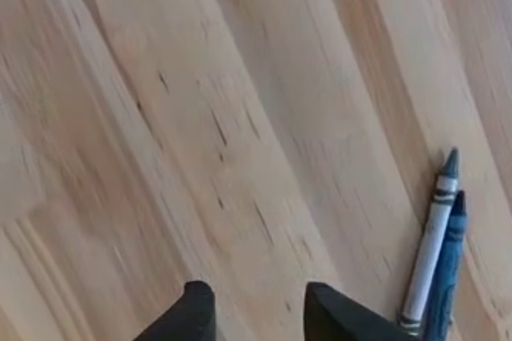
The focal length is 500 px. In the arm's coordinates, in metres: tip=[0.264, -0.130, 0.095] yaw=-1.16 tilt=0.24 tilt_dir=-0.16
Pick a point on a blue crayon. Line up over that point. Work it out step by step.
Blue crayon: at (448, 264)
Where the gripper would land: (214, 223)
Gap right in the picture: about 0.108 m
Gap up in the picture: about -0.021 m
Picture right, in the arm's axes = (cos(yaw), sin(yaw)) = (cos(-1.16), sin(-1.16)) = (0.399, -0.917)
Picture up, in the arm's axes = (-sin(yaw), cos(yaw)) = (0.917, 0.399)
Move = gap right * picture right + gap up * picture up = 0.108 * (0.399, -0.917) + (-0.021) * (0.917, 0.399) = (0.024, -0.107) m
New position = tip + move = (0.264, -0.130) + (0.024, -0.107) = (0.288, -0.237) m
Length of the move = sqrt(0.024^2 + (-0.107)^2) = 0.110 m
Lined up before moving (within 0.02 m)? 0.110 >= 0.02, so no
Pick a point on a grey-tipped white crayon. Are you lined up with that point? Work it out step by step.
Grey-tipped white crayon: at (411, 317)
Where the gripper would land: (214, 223)
Gap right in the picture: about 0.092 m
Gap up in the picture: about -0.045 m
Picture right, in the arm's axes = (cos(yaw), sin(yaw)) = (cos(-1.16), sin(-1.16)) = (0.399, -0.917)
Picture up, in the arm's axes = (-sin(yaw), cos(yaw)) = (0.917, 0.399)
Move = gap right * picture right + gap up * picture up = 0.092 * (0.399, -0.917) + (-0.045) * (0.917, 0.399) = (-0.005, -0.102) m
New position = tip + move = (0.264, -0.130) + (-0.005, -0.102) = (0.259, -0.232) m
Length of the move = sqrt((-0.005)^2 + (-0.102)^2) = 0.102 m
Lined up (within 0.02 m)? 0.102 >= 0.02, so no
